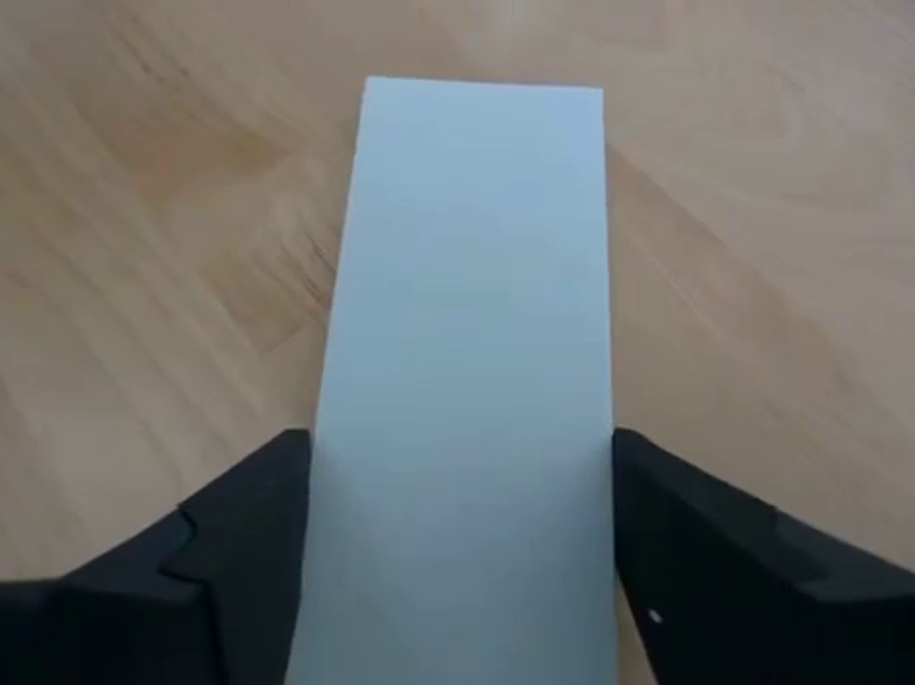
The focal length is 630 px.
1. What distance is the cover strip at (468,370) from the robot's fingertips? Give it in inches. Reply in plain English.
The gap between the jaw tips and the cover strip at (468,370) is about 0.6in.
